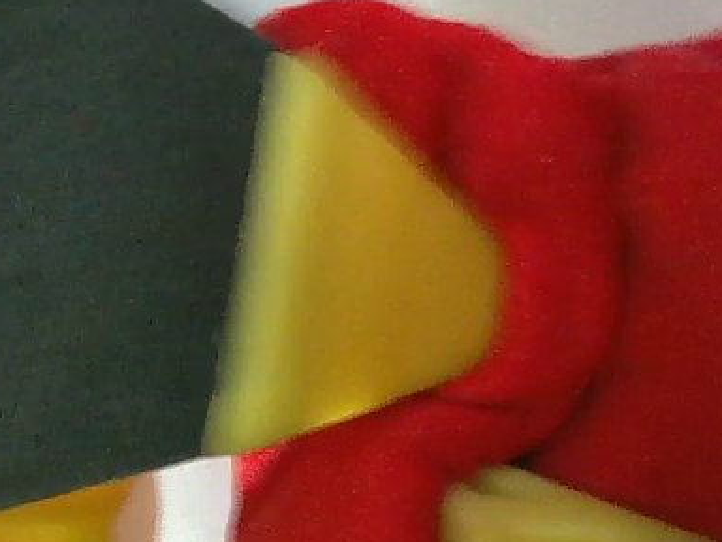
estimated depth of the surface at (44, 128) (m):
0.058
range to the surface at (282, 255) (m):
0.064
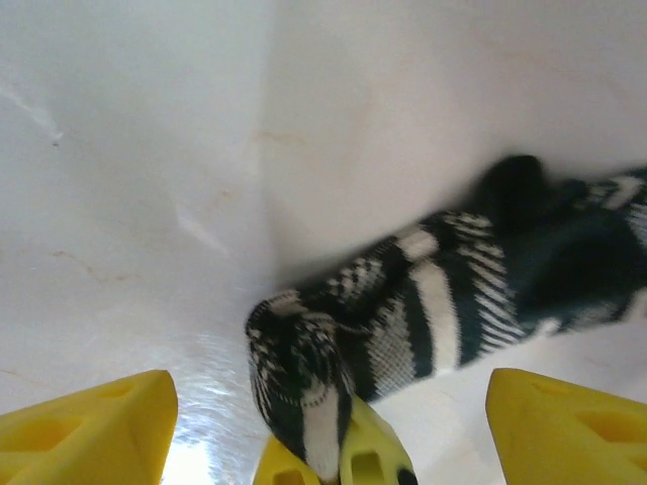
estimated depth of the surface at (420, 390) (m):
0.197
range to the surface at (218, 120) (m):
0.091
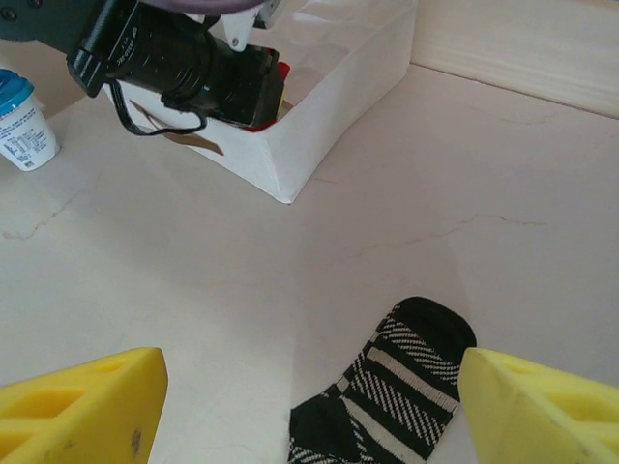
estimated depth of the surface at (546, 290) (m):
0.351
range to the surface at (241, 38) (m):
0.298
